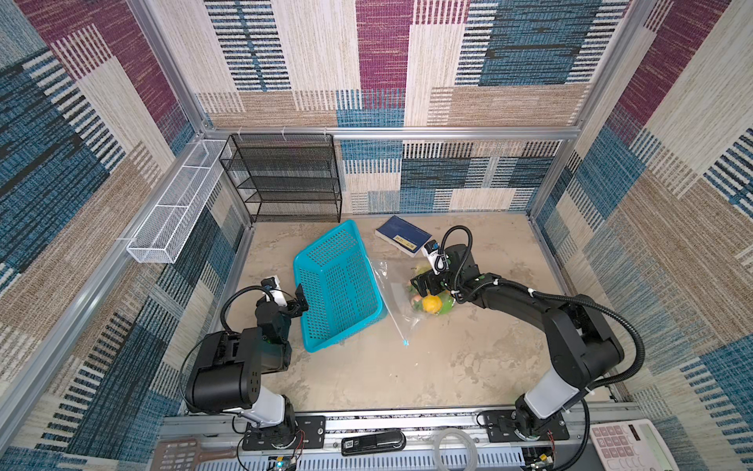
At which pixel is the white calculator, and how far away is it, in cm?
(631, 445), 70.8 cm
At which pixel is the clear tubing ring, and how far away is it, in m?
(438, 462), 0.710 m
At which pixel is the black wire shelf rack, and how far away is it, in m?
(279, 178), 1.118 m
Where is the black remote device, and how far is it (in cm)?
(395, 440), 68.5 cm
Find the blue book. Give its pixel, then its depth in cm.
(403, 235), 114.5 cm
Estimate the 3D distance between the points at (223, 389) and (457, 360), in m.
0.631
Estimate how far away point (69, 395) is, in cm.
54.3
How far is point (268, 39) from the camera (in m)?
0.759
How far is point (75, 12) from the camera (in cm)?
56.3
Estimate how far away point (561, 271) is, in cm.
109.2
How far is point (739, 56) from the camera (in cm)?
53.6
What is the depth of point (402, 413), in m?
0.789
